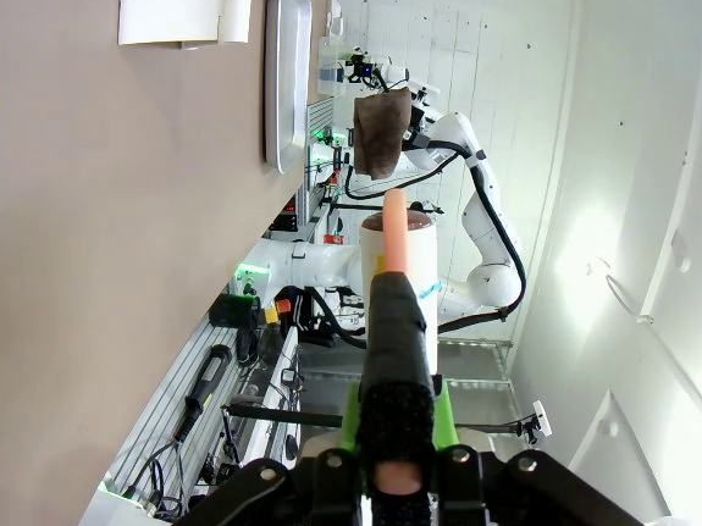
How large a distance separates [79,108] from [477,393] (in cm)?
414.7

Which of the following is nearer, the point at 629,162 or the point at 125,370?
the point at 125,370

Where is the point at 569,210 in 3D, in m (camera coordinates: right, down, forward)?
(1.820, -0.439, 3.366)

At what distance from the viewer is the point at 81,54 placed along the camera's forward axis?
9.80 inches

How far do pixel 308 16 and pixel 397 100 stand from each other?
0.318 metres

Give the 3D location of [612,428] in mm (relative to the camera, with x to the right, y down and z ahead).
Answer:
(1589, 1017, 2241)

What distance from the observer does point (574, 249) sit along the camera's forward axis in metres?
3.198

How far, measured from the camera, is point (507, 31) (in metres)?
3.259

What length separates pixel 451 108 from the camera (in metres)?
3.588

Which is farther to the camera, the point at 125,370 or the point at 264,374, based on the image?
the point at 264,374

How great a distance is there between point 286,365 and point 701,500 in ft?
6.235

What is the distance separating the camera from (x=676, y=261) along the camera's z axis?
186.2cm

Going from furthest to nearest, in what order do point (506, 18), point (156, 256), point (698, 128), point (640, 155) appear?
point (506, 18) → point (640, 155) → point (698, 128) → point (156, 256)

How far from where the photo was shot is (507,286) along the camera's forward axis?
3.454ft

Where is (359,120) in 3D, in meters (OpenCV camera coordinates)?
(0.015, -0.267, 0.799)

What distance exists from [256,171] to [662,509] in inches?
93.18

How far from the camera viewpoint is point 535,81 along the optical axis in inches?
133.46

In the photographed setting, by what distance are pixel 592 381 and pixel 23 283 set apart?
3117 millimetres

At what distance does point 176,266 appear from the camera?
46.6 cm

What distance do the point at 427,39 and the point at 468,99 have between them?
2.047 feet

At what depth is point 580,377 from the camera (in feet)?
9.192

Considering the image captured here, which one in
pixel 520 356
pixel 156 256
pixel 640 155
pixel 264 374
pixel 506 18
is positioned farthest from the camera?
pixel 520 356

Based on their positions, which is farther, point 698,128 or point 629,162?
point 629,162
